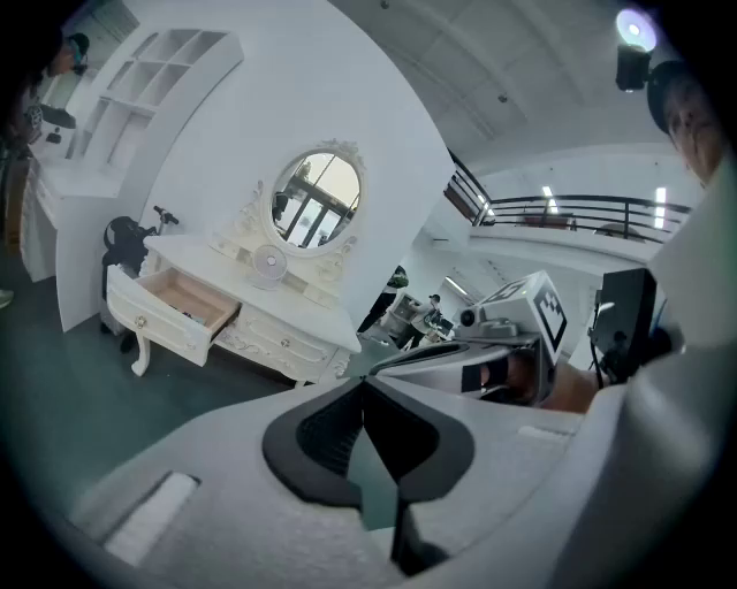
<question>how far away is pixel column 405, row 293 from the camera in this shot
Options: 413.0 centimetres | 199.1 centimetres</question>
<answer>413.0 centimetres</answer>
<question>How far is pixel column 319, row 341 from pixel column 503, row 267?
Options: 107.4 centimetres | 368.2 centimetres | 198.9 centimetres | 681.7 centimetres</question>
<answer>368.2 centimetres</answer>
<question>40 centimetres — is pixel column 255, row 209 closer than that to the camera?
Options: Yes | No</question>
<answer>No</answer>
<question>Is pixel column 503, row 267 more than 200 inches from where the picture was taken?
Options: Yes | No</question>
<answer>No</answer>
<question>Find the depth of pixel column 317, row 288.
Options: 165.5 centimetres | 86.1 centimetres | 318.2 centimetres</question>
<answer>86.1 centimetres</answer>
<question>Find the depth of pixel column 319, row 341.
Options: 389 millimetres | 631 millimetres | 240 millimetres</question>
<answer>631 millimetres</answer>
